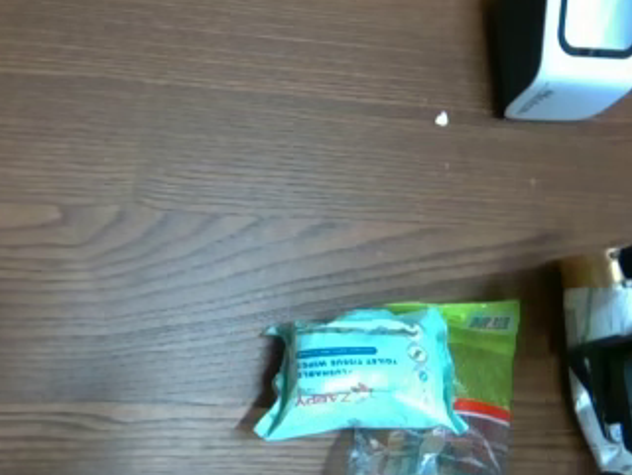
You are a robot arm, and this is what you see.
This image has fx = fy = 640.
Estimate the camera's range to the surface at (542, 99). 20 inches or so.
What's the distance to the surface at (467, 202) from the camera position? I'd estimate 20 inches.
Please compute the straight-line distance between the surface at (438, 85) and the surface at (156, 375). Around 12 inches, point to point.
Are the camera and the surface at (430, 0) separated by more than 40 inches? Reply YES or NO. NO.
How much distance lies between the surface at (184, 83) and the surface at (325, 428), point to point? Straight line: 10 inches.
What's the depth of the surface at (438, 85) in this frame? I'd estimate 20 inches.
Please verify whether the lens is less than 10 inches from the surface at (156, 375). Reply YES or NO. NO.
